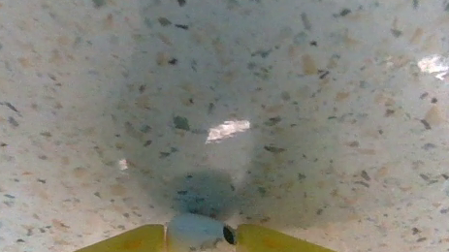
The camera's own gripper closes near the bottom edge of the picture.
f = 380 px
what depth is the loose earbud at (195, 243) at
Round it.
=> around 3 inches
